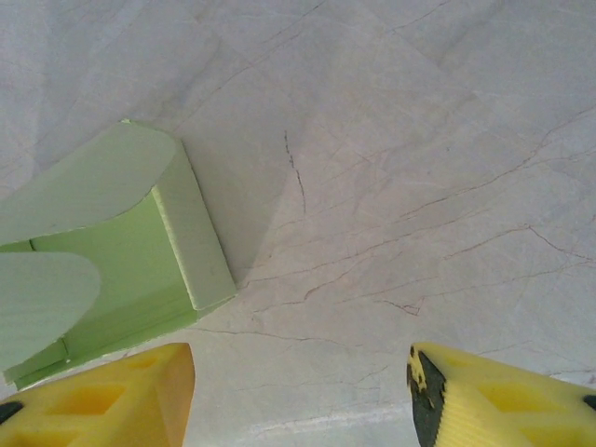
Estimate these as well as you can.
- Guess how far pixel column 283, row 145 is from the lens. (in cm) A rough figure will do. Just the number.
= 20
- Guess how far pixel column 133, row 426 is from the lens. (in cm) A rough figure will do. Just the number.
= 6
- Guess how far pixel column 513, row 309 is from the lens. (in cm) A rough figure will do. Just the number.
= 17
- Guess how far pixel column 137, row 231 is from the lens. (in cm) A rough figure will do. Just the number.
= 23
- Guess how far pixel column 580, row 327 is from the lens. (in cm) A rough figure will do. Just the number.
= 16
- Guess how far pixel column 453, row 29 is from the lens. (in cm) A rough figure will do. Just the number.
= 17
